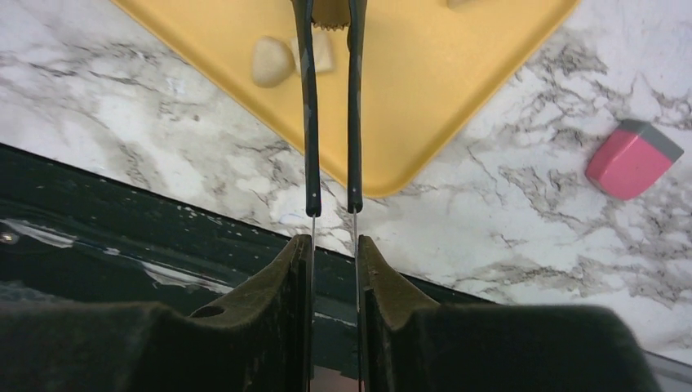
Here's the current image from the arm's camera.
Query: Sideways direction to move the gripper away from the pink eraser?
Result: left
Query: If the robot's other arm moved the yellow tray at (443, 55) into line with this gripper, toward which side of the image would it move it?
Result: left
Query: With respect to the image's vertical axis, is the yellow tray at (443, 55) displaced down or up from the pink eraser?
Result: up
Query: If the gripper travels 10 inches the way it's pointing, do its fingertips stop short of the point level with the yellow tray at (443, 55)?
Result: No
